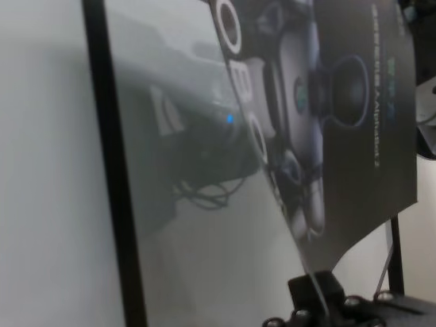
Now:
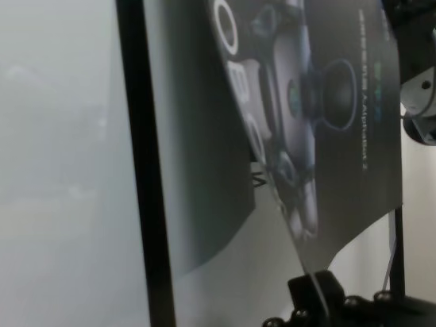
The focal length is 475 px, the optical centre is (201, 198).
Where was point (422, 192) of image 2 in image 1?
[418, 199]
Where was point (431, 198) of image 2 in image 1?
[427, 205]
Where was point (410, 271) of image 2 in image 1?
[411, 277]
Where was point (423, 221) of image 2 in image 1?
[421, 227]
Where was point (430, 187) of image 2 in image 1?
[426, 195]
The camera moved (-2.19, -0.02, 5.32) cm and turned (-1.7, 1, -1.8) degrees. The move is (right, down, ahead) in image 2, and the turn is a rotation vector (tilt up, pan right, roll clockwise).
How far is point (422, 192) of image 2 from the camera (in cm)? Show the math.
In image 1: (418, 199)
Lens distortion: small
Without the rotation = (418, 199) rotated by (1.7, -1, 1.8) degrees = (408, 192)
Shift in x = 408 - 422 = -14 px
Pixels from centre = 408 - 201 = 207 px
Depth = (focal length * move right - pixels from centre * move ahead) / shift = (475 * (-2.19) - 207 * 5.32) / (-14) = (-1040.25 - 1101.24) / (-14) = -2141.49 / (-14) = 153.0 cm
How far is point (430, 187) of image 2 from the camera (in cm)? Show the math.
In image 1: (426, 195)
Lens distortion: small
Without the rotation = (426, 195) rotated by (1.7, -1, 1.8) degrees = (416, 188)
Shift in x = 416 - 430 = -14 px
Pixels from centre = 416 - 201 = 215 px
Depth = (focal length * move right - pixels from centre * move ahead) / shift = (475 * (-2.19) - 215 * 5.32) / (-14) = (-1040.25 - 1143.8) / (-14) = -2184.05 / (-14) = 156.0 cm
